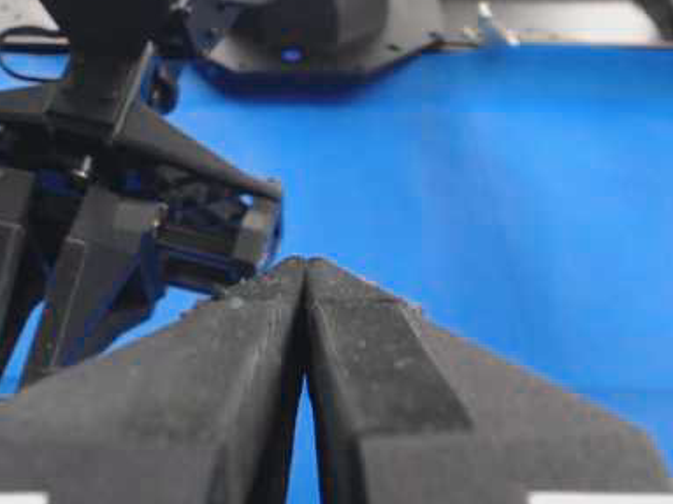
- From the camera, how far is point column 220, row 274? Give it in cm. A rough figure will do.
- Point column 220, row 274 sits about 36 cm away.
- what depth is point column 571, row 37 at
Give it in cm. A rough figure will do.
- About 80 cm.
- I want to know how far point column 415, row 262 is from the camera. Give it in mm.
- Looks like 591 mm.
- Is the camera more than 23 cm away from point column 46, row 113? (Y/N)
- Y
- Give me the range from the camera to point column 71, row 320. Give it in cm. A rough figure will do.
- I'd estimate 32 cm.
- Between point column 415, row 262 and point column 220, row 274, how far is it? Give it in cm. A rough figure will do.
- About 24 cm.
